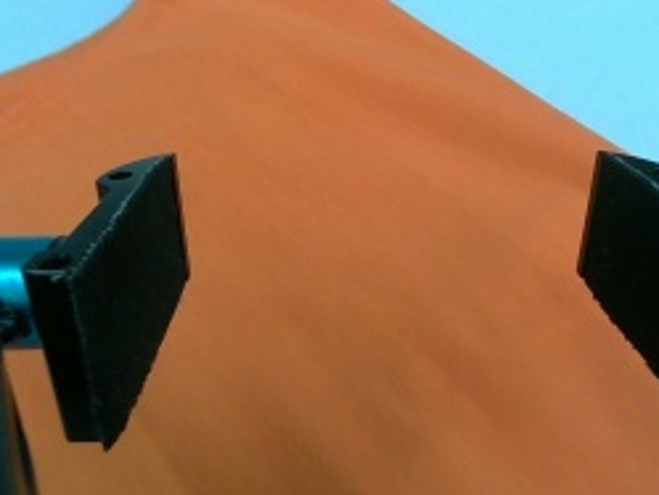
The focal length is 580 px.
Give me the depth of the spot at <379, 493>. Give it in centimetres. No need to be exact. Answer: 16 cm
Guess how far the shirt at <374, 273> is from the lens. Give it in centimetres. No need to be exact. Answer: 19 cm
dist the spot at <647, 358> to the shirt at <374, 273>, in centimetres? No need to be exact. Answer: 10 cm
